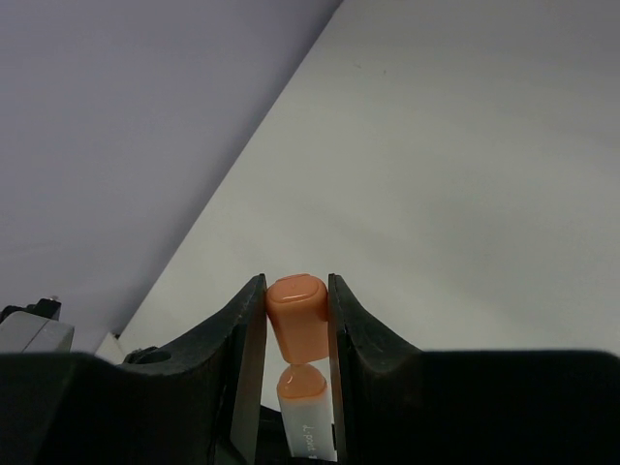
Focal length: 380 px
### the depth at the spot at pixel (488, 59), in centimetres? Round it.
43 cm.

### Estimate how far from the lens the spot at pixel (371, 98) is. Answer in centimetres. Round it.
51 cm.

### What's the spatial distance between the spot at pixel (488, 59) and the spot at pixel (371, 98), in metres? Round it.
0.15 m.

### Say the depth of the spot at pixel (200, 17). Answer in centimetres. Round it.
53 cm.

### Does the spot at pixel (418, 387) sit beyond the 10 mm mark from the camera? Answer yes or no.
Yes.

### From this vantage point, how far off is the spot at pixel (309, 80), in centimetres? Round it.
61 cm.

